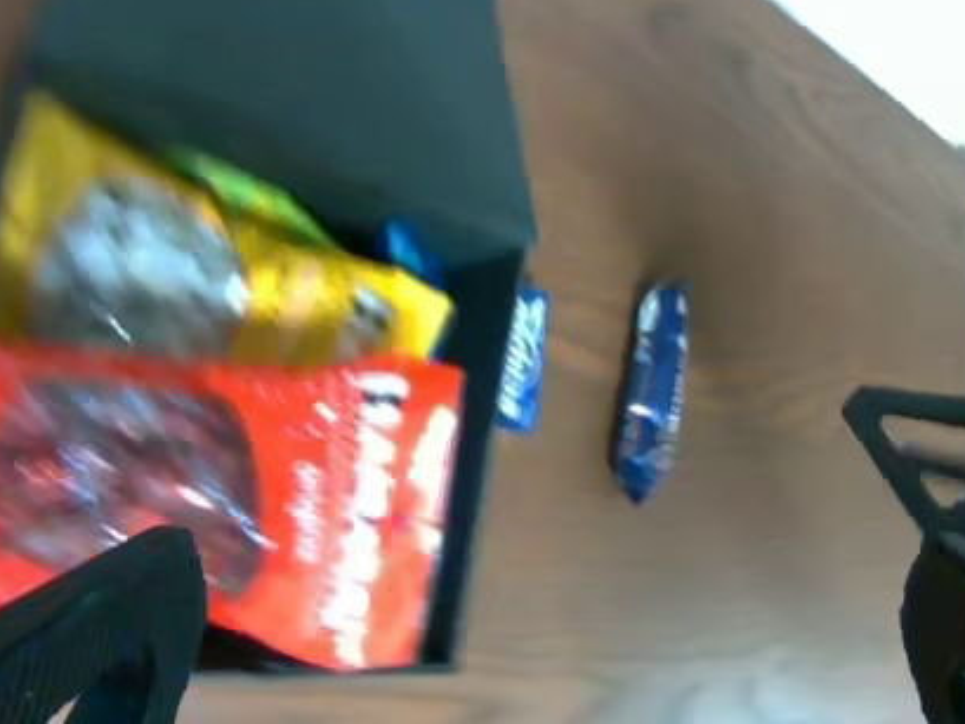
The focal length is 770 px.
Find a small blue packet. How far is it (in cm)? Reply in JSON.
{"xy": [661, 343], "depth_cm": 47.9}
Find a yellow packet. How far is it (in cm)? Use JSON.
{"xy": [121, 267], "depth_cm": 25.7}
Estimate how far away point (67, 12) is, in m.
0.240
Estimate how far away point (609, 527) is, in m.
0.468
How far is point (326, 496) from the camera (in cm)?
26.1
